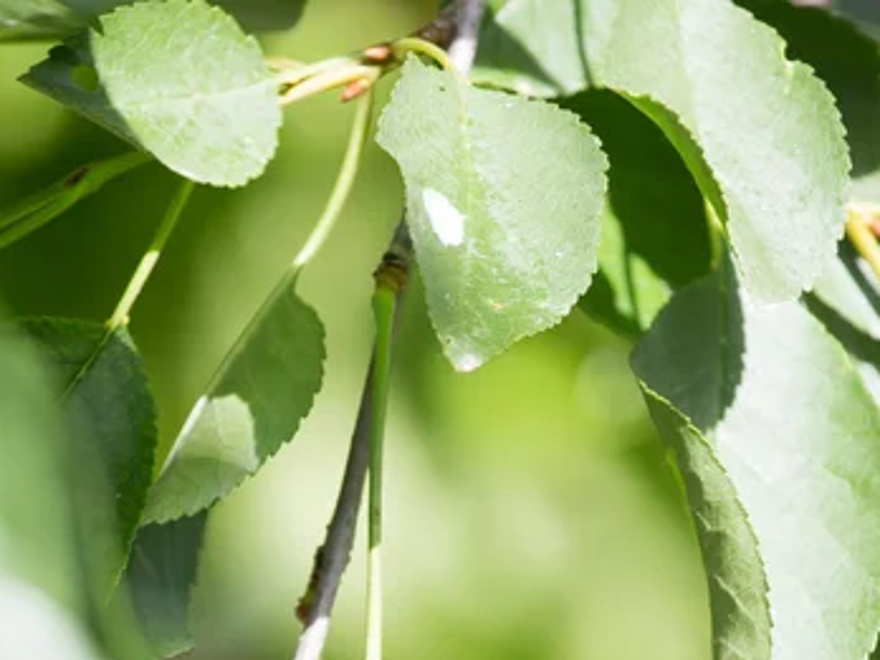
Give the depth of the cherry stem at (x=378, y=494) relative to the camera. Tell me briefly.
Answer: 0.318 metres.
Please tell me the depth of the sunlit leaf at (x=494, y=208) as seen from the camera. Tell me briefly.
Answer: The camera is 0.299 metres from the sunlit leaf at (x=494, y=208).
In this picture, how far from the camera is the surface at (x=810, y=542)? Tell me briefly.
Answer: It's roughly 0.332 metres from the lens.
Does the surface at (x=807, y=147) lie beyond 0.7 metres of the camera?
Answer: Nope.
